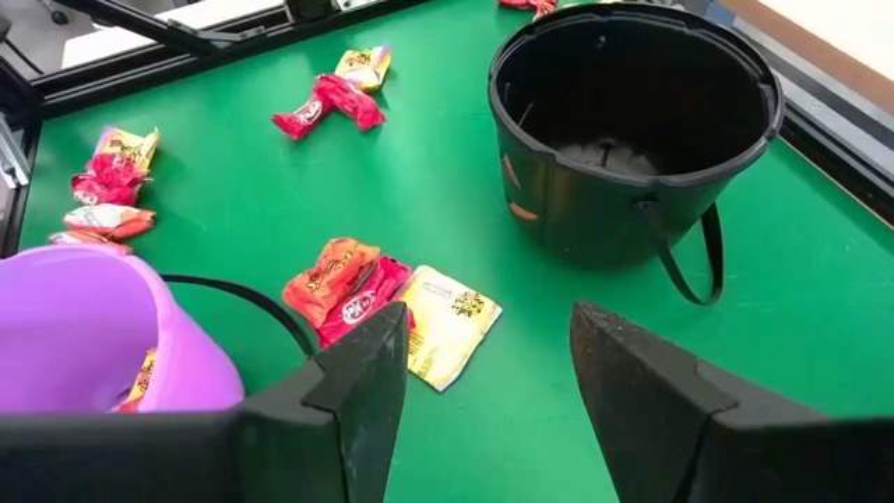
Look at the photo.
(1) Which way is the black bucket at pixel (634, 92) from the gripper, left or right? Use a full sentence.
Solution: Relative to my fingers, the black bucket at pixel (634, 92) is on my right.
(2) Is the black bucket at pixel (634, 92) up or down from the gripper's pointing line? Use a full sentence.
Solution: In the gripper's frame, pointing straight at the black bucket at pixel (634, 92) requires the gripper to move up.
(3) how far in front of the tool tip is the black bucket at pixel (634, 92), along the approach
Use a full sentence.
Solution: The fingertips would come level with the black bucket at pixel (634, 92) after a forward move of 29.7 cm.
